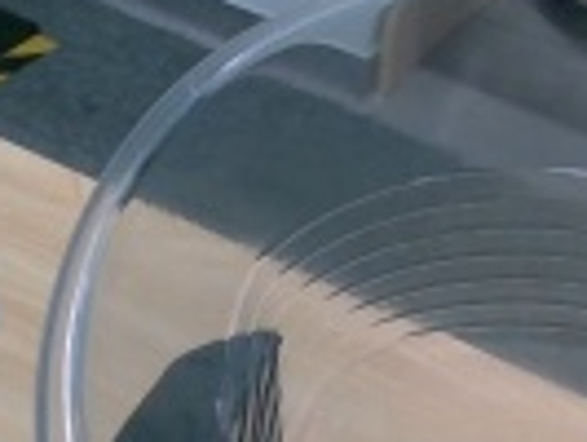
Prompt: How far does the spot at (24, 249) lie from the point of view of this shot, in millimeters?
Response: Roughly 533 mm.

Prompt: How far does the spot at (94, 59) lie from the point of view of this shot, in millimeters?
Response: Roughly 1797 mm.

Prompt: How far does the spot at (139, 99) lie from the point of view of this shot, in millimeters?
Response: Roughly 1714 mm.

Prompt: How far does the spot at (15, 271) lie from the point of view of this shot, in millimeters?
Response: Roughly 521 mm.

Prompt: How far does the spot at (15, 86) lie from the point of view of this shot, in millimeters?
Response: Roughly 1722 mm.

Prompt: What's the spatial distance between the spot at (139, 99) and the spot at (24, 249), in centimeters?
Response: Roughly 120.6 cm.

